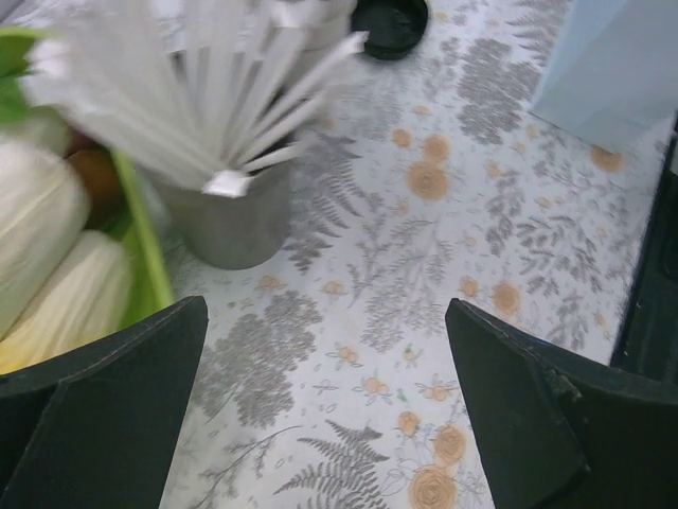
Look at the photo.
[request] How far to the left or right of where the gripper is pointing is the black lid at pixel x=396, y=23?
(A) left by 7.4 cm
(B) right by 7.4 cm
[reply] B
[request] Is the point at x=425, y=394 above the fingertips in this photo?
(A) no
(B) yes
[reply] A
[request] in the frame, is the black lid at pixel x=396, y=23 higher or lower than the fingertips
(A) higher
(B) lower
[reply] A
